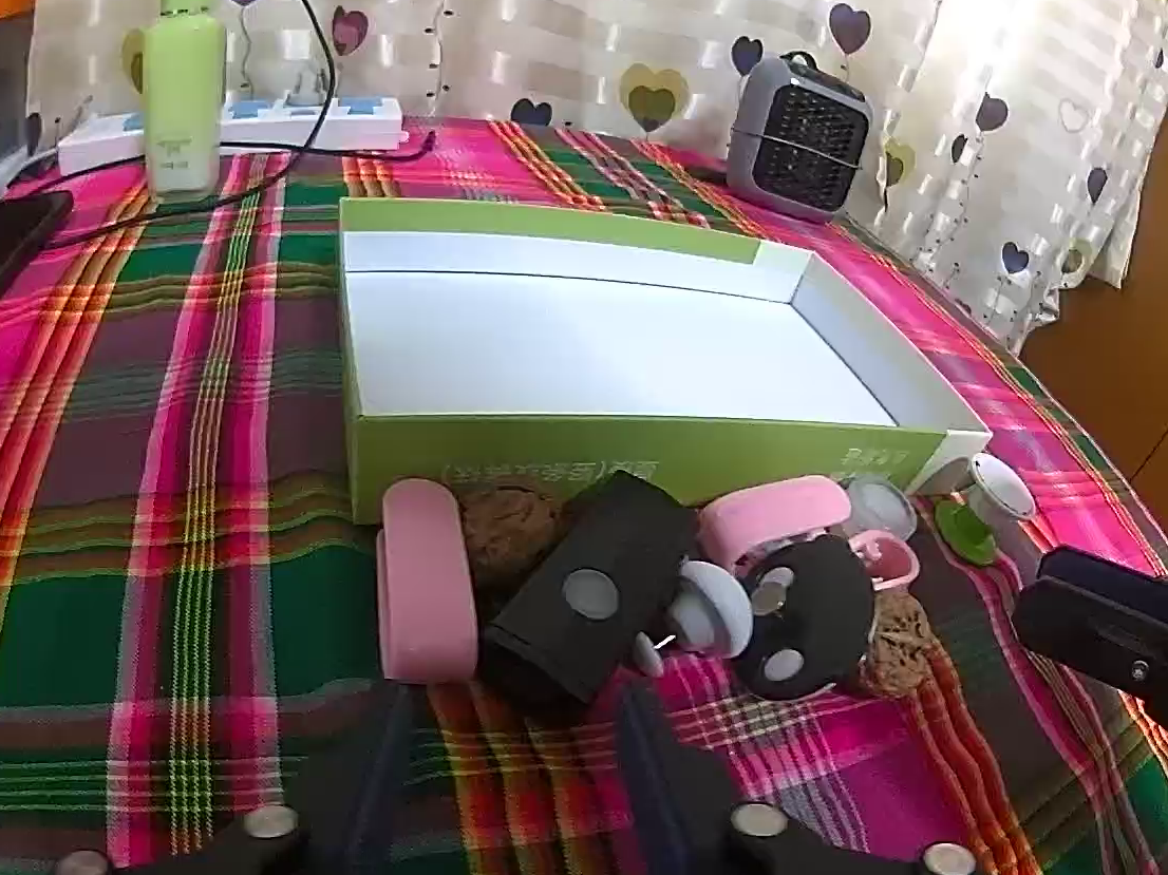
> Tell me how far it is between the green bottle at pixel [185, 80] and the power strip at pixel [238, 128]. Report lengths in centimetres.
11.1 centimetres
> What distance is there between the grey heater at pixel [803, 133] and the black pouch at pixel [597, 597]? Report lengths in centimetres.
47.7 centimetres
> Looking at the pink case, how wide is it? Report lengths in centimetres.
2.0 centimetres
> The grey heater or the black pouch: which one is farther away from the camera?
the grey heater
